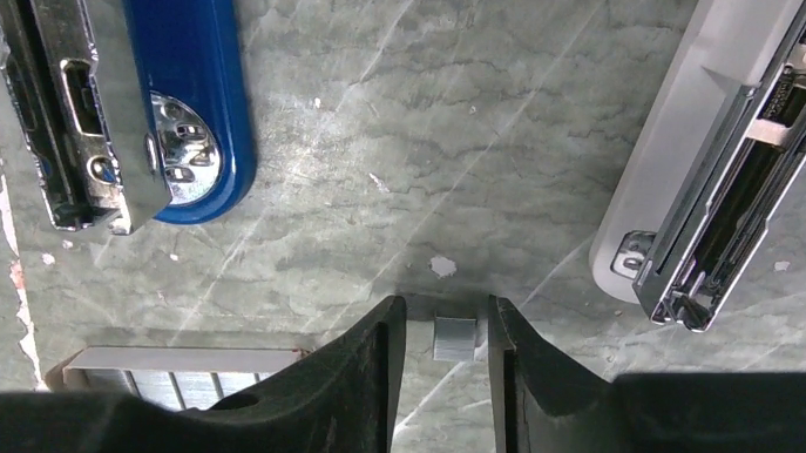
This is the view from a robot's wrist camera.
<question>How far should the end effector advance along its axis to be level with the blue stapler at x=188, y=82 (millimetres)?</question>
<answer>16 millimetres</answer>
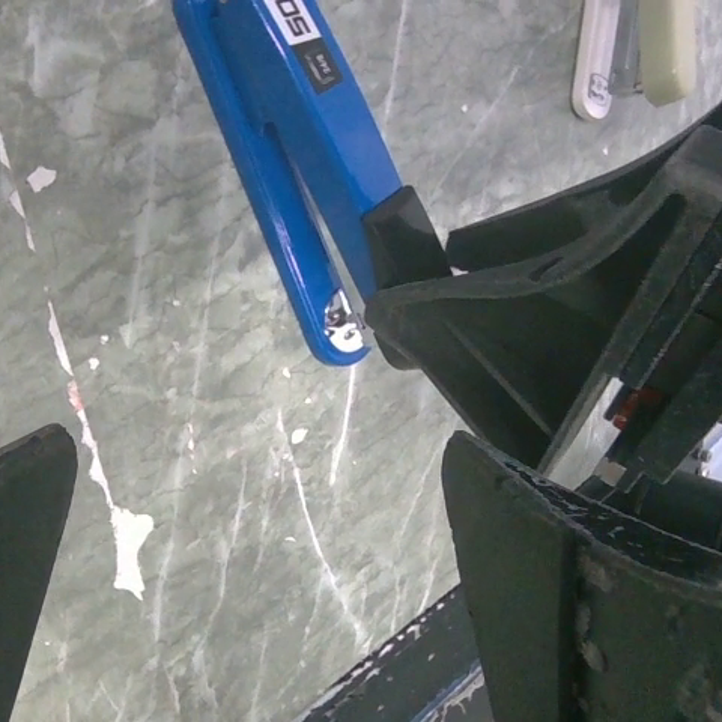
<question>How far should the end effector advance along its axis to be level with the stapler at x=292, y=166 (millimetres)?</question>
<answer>112 millimetres</answer>
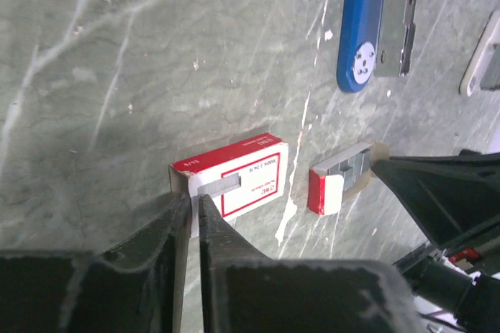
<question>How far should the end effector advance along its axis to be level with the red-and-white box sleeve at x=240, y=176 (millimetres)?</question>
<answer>17 millimetres</answer>
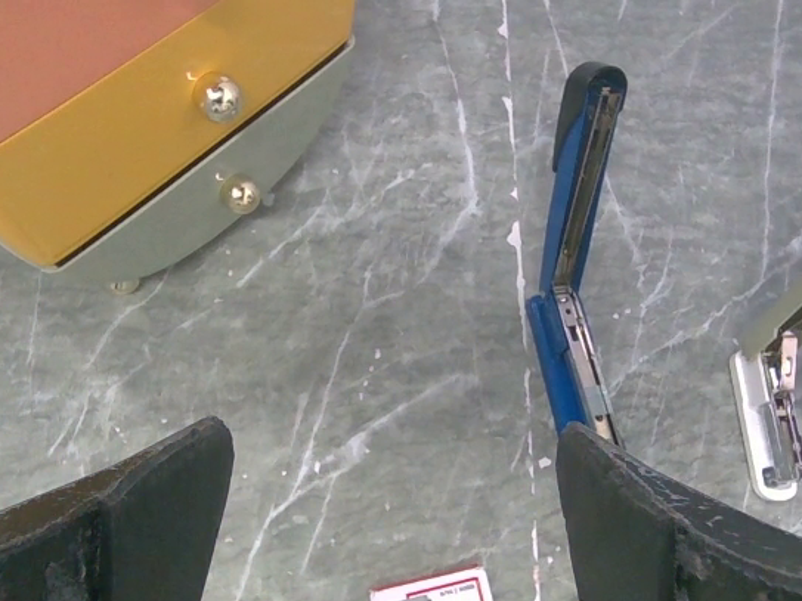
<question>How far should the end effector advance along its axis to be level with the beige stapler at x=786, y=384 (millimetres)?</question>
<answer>173 millimetres</answer>
